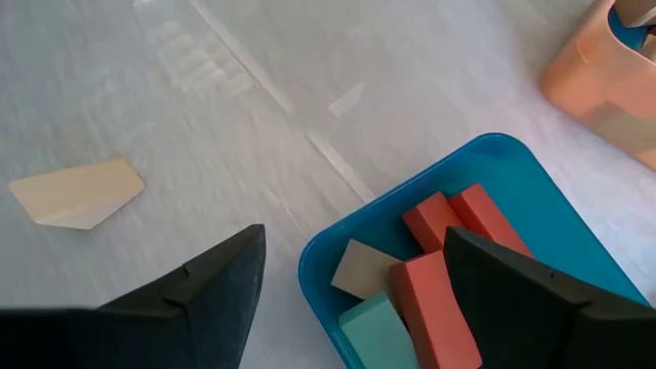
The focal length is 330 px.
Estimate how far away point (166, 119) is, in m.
0.230
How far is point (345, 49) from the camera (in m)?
0.249
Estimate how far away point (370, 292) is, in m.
0.187
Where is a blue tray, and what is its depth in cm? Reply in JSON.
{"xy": [533, 179], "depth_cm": 16.6}
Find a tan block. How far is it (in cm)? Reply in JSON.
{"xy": [77, 193], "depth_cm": 18.9}
